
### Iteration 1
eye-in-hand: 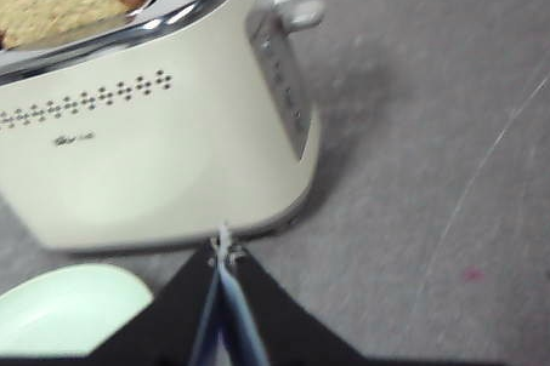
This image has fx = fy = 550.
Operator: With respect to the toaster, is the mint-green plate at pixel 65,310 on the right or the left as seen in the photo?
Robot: left

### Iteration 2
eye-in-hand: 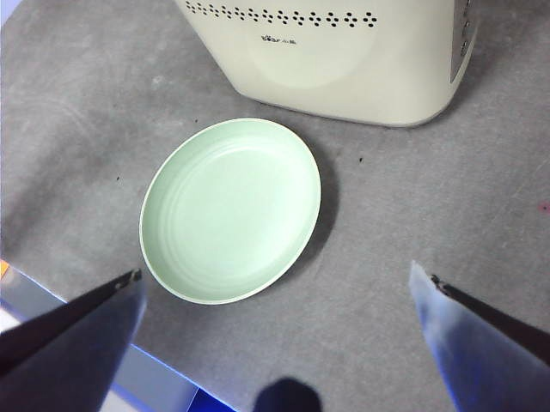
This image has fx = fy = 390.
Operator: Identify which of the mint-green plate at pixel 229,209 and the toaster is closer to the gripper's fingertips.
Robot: the toaster
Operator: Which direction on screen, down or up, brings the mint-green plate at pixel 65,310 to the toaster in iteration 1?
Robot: up
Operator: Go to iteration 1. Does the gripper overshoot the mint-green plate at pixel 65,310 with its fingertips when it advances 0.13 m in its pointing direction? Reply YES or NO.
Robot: NO
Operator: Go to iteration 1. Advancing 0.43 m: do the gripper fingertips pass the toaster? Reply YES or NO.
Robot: YES
